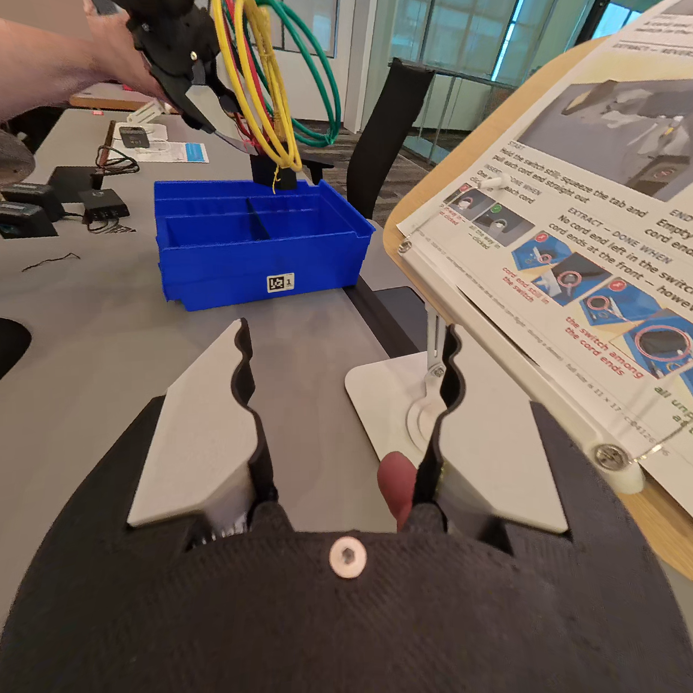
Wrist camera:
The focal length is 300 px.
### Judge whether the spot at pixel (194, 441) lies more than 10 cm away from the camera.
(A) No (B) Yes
(A)

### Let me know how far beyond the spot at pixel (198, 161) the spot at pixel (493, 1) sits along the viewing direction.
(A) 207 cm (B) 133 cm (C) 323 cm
(C)

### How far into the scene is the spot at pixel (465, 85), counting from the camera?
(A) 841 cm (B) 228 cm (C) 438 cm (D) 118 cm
(C)

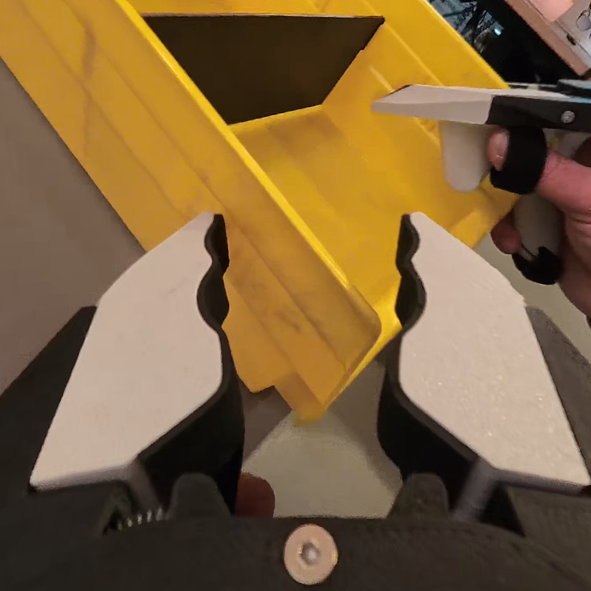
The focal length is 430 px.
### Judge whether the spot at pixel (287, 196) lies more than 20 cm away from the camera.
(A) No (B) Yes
(B)

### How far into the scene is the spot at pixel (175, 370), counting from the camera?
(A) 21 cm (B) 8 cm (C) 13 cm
(B)

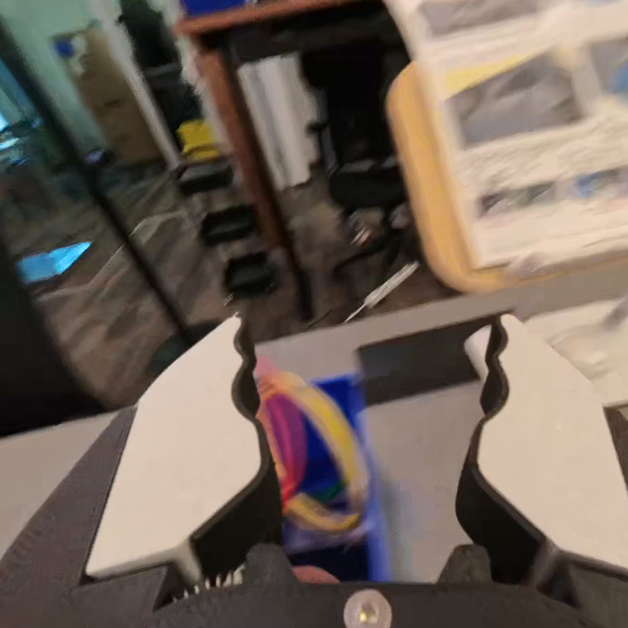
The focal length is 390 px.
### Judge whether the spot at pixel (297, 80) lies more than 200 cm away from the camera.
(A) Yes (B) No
(A)

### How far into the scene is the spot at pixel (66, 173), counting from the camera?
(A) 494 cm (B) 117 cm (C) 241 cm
(A)

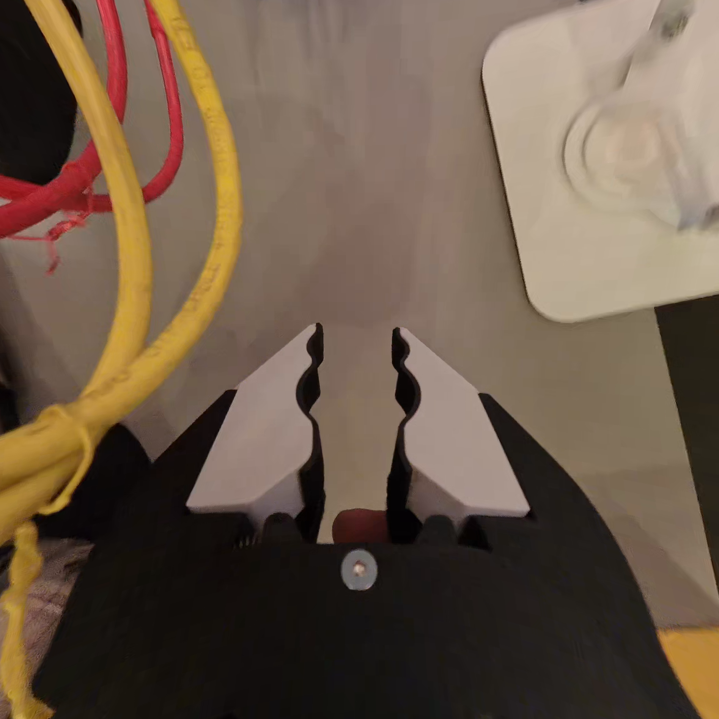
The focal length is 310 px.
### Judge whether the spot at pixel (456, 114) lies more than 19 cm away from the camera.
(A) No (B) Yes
(B)

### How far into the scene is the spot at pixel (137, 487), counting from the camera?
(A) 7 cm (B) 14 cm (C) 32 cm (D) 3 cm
(A)

